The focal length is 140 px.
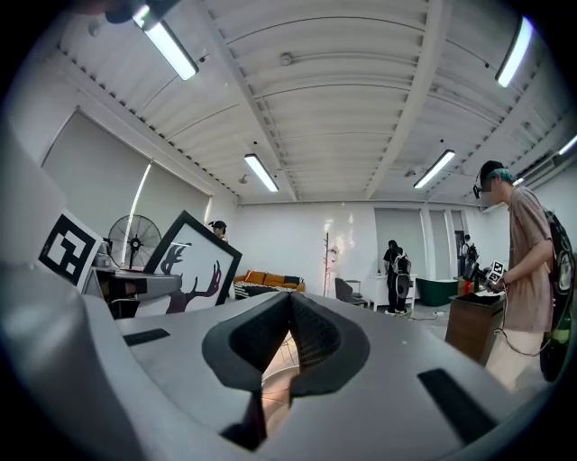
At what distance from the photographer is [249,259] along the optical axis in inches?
152.41

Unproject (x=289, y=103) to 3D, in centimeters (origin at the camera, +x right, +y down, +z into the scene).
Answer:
(1.8, -151.9, 136.2)

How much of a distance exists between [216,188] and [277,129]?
7.903ft

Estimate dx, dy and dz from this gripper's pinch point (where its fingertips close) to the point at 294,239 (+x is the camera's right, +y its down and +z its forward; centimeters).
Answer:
(16.8, 32.9, 360.3)

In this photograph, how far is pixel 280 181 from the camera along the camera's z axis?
327.5cm

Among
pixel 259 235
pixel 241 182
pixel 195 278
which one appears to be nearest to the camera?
pixel 195 278

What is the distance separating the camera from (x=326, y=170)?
2684mm

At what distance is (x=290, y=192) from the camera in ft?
11.09

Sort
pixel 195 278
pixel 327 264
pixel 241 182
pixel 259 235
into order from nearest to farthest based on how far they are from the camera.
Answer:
pixel 195 278 < pixel 241 182 < pixel 327 264 < pixel 259 235

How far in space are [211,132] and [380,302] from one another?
456.0 cm

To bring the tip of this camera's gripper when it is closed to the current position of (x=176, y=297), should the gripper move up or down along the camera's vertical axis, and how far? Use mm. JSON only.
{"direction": "down", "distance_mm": 65}

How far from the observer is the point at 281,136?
1.92 m

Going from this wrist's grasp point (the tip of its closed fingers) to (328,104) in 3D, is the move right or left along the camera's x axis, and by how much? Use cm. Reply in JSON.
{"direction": "right", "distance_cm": 50.2}

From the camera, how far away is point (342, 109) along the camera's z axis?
1.35m

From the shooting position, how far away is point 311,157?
2341 mm

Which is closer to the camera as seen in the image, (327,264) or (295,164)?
(295,164)

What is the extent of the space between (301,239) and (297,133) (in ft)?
8.38

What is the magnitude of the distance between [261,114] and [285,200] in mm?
2535

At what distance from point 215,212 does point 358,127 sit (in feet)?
12.30

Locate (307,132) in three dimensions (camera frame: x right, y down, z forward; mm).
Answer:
(292, -1389, 1814)

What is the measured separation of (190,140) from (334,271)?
4020 mm

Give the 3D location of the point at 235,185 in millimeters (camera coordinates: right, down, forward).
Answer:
(-1484, -1107, 3632)

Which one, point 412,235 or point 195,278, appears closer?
point 195,278

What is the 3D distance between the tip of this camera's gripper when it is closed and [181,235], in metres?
0.20

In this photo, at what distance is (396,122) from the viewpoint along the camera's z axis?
51.83 inches

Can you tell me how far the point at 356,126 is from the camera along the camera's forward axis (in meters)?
1.56
